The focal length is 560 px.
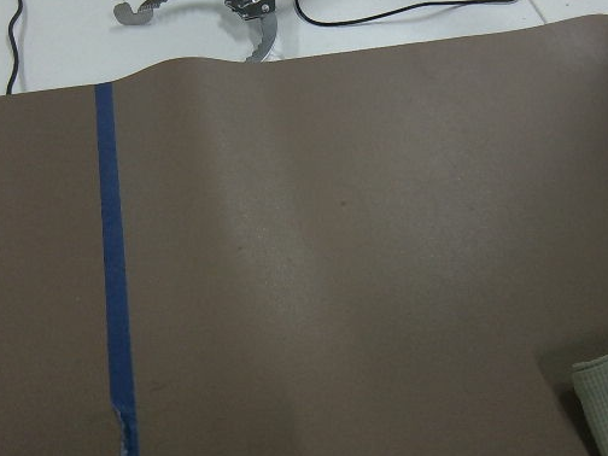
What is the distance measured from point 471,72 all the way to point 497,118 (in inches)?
1.63

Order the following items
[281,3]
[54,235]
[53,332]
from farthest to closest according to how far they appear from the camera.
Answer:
[281,3] → [54,235] → [53,332]

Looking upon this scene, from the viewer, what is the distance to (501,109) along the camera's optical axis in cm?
34.6

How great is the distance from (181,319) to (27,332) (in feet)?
0.228

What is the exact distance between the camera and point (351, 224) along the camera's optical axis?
299mm

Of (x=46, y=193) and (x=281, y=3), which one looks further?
(x=281, y=3)

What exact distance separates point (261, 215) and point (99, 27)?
1.111 feet

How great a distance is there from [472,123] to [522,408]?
17.2 cm

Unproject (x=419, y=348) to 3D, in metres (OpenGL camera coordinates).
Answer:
(0.054, -0.057, -0.262)

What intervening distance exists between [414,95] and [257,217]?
13.2cm

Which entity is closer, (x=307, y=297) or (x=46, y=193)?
(x=307, y=297)

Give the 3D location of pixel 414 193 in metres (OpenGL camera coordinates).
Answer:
(0.062, 0.019, -0.311)

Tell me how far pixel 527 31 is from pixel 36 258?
0.342 m

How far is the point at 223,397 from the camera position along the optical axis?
25.1cm

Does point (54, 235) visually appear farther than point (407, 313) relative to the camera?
Yes

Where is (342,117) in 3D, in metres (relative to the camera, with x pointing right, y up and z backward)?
(0.023, 0.067, -0.340)

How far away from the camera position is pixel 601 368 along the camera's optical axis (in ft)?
0.827

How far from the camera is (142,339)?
264 mm

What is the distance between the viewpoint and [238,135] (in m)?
0.330

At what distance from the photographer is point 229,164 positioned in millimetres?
319

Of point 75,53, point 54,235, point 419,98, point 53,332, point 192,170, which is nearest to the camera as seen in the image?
point 53,332

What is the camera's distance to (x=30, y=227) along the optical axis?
0.295 meters

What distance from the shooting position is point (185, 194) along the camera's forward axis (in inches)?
12.09
